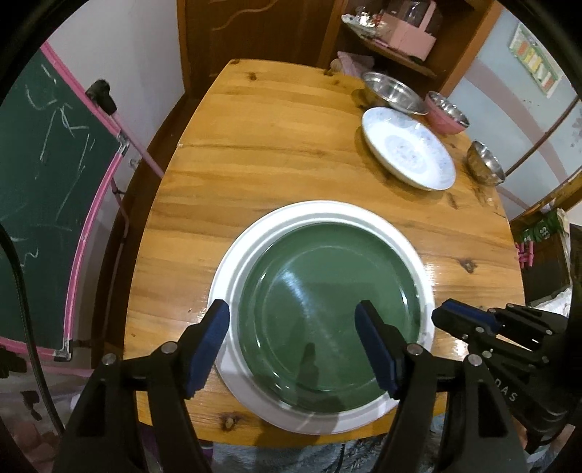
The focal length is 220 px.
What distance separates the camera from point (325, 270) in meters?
0.207

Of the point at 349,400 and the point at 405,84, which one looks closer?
the point at 349,400

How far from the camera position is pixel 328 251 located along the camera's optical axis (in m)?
0.213

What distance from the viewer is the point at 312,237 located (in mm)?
212

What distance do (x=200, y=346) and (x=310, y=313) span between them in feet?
0.419

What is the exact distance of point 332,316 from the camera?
0.193 meters

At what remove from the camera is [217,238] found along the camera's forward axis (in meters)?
0.216

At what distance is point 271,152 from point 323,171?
7.2cm

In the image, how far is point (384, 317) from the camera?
7.77 inches

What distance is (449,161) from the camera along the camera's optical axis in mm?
293

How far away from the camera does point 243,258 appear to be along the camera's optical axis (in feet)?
0.638

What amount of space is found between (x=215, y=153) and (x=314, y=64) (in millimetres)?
1290

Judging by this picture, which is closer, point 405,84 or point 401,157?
point 401,157

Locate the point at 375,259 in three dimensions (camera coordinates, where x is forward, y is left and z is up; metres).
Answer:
(0.216, -0.088, -0.013)

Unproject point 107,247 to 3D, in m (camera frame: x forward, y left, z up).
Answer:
(0.733, 0.783, -0.002)

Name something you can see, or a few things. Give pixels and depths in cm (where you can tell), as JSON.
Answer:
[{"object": "wooden table", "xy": [255, 164], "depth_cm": 25.7}, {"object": "green chalkboard", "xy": [44, 182]}, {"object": "larger white plate", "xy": [233, 262], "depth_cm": 19.1}, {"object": "dark green plate", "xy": [327, 291], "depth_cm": 20.1}]

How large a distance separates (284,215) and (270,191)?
0.048 m

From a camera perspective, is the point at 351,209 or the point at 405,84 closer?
the point at 351,209
